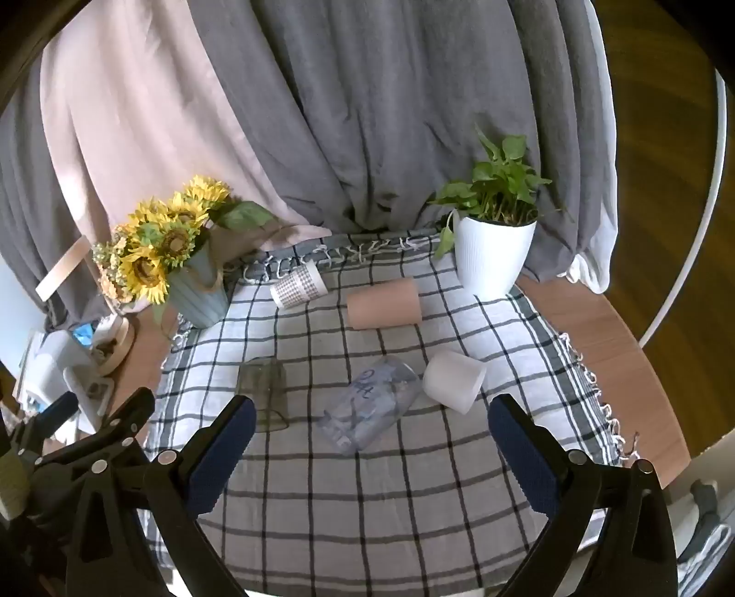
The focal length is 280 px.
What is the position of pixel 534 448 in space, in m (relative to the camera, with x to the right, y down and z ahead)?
(0.048, 0.039, 0.067)

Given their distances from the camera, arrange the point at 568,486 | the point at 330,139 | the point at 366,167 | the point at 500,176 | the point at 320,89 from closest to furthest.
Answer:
the point at 568,486 → the point at 500,176 → the point at 320,89 → the point at 330,139 → the point at 366,167

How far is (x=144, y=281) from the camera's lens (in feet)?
1.087

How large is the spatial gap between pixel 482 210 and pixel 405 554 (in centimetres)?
45.9

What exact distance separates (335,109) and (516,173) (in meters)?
0.308

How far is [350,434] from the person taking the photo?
0.310 metres

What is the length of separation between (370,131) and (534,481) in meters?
0.520

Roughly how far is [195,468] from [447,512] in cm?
28.9

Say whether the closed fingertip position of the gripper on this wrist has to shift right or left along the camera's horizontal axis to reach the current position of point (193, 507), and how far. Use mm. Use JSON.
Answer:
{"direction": "left", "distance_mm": 51}

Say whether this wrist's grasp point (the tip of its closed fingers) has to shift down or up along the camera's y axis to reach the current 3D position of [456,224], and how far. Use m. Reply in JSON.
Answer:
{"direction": "up", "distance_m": 0.179}

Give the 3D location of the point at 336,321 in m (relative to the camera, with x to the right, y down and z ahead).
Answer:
(-0.058, 0.010, 0.474)

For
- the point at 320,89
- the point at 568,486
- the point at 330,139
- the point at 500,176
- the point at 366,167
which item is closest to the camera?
the point at 568,486

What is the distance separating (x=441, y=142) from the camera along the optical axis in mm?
465

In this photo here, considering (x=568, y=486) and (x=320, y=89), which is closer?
(x=568, y=486)

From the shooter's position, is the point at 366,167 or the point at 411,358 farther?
the point at 366,167

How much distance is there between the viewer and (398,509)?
0.852 ft

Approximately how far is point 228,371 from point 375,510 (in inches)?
12.41

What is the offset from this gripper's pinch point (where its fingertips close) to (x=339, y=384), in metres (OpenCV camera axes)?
(-0.046, 0.060, 0.259)

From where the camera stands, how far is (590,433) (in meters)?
0.271

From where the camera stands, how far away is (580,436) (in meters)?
0.272

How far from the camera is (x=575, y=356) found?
35.9 cm

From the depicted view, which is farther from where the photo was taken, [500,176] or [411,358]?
[411,358]

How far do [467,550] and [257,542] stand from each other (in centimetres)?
24.1

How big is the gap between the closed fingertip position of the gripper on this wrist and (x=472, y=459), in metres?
0.240

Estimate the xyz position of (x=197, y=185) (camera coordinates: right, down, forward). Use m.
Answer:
(-0.302, -0.227, 0.387)

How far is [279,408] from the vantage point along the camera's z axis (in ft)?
1.197

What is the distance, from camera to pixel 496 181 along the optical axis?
35.2cm
